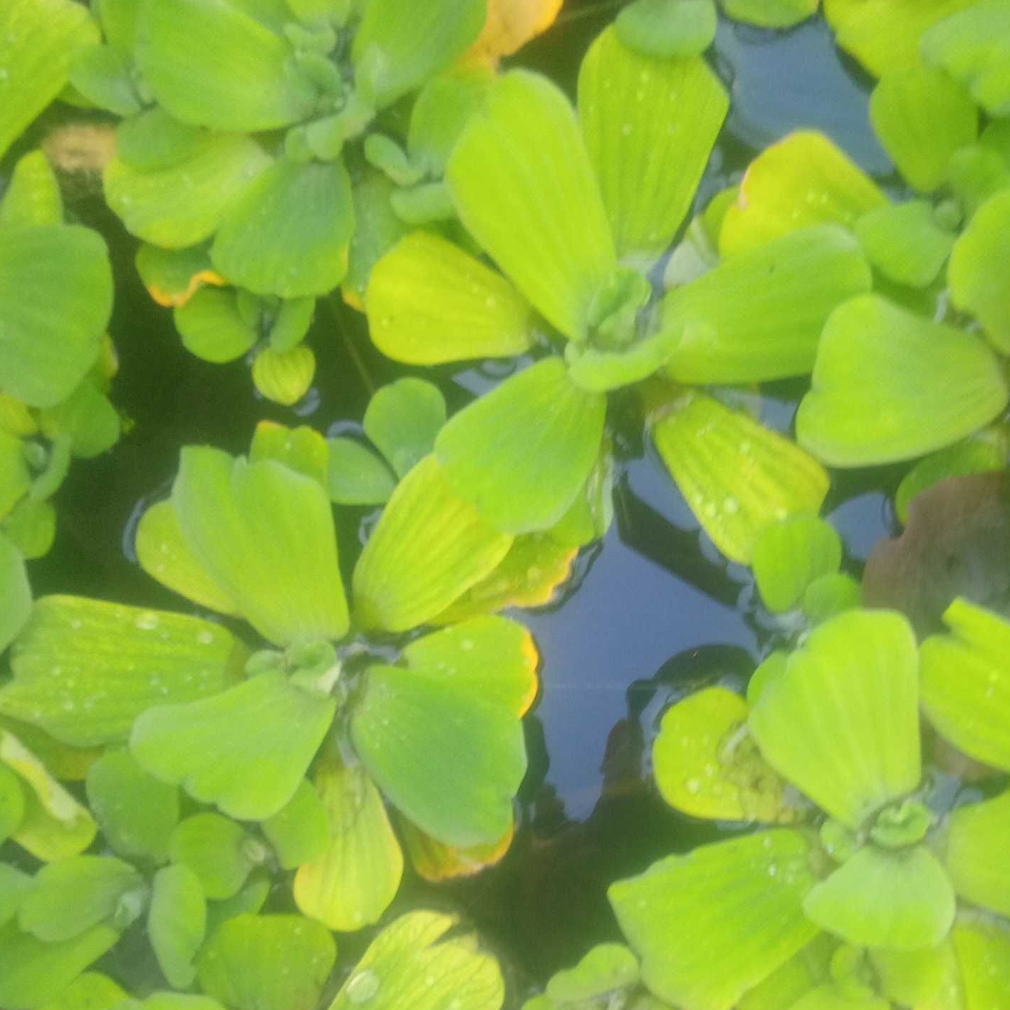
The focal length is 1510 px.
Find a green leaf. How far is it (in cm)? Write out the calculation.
Position in the image: (535, 199)
Edges: (498, 83), (581, 338)
Size in pixels = sqrt((581 - 498)^2 + (338 - 83)^2) = 268 px
Actual size ≈ 6.9 cm
Distance = focal length * actual size / size in pixels = 1510 * 6.9 / 268 = 38.9 cm
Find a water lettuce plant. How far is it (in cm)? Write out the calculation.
Position in the image: (606, 300)
Edges: (511, 76), (727, 555)
Size in pixels = sqrt((727 - 511)^2 + (555 - 76)^2) = 525 px
Actual size ≈ 14.0 cm
Distance = focal length * actual size / size in pixels = 1510 * 14.0 / 525 = 40.3 cm
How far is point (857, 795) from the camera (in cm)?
39.1
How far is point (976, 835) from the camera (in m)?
0.387
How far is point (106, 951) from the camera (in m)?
0.435
